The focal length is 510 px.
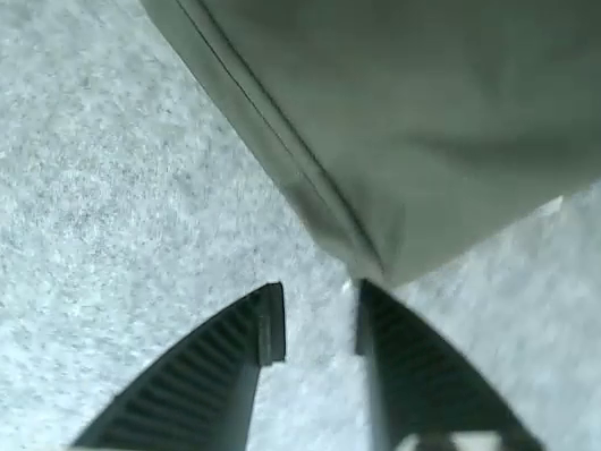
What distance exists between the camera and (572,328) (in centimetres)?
22.0

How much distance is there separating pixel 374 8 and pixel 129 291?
0.175 m

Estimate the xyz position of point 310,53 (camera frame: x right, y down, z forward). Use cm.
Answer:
(0.4, -6.5, 19.1)

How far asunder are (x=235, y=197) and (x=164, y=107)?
0.162ft

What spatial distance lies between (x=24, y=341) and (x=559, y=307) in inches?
10.60

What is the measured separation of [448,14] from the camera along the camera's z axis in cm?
17.2

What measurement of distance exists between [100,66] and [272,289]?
148mm

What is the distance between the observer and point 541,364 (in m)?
0.229

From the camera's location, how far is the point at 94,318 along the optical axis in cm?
26.9

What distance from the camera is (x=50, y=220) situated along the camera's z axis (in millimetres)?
254

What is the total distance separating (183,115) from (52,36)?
0.212 feet

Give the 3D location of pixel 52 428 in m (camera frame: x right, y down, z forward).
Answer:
(-0.141, 0.116, 0.302)

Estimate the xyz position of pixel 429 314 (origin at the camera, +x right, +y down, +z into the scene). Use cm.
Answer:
(5.8, 4.0, 23.2)

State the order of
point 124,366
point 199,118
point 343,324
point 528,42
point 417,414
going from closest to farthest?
point 417,414, point 528,42, point 199,118, point 343,324, point 124,366

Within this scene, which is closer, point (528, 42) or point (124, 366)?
point (528, 42)

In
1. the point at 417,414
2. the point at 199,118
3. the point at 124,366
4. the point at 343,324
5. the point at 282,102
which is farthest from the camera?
the point at 124,366

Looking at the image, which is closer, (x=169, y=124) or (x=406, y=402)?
(x=406, y=402)

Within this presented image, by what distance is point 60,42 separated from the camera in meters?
0.221

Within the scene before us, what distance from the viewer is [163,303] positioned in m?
0.257

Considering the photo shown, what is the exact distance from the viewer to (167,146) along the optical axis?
0.228 m

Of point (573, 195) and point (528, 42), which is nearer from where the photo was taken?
point (528, 42)

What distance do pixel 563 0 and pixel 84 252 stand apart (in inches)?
9.08

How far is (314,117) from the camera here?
0.624 ft
